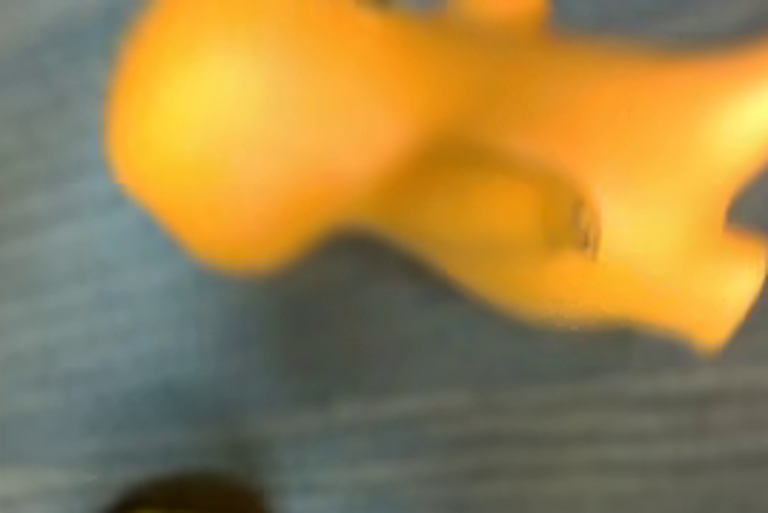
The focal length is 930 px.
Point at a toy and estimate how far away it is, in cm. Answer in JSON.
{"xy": [534, 150], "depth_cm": 16.7}
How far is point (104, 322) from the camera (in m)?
0.247
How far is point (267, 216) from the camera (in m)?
0.187
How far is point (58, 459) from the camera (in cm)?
25.5
